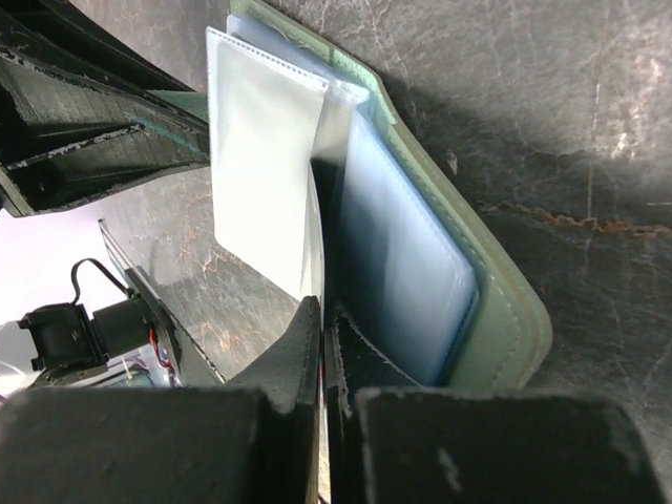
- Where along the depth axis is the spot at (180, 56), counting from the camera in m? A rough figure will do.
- Roughly 0.23 m from the viewpoint.
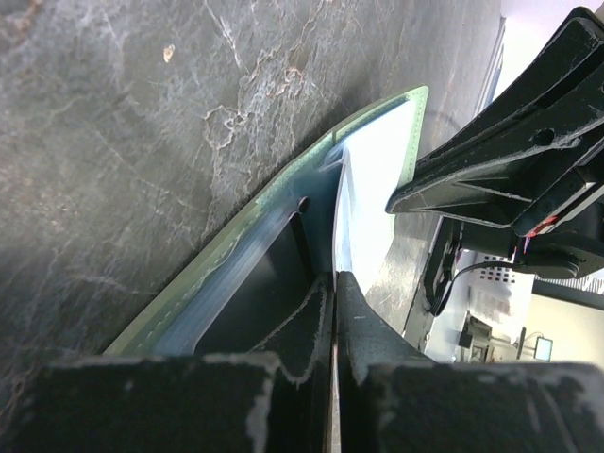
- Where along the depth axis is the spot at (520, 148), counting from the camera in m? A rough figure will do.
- Roughly 0.18 m from the viewpoint.
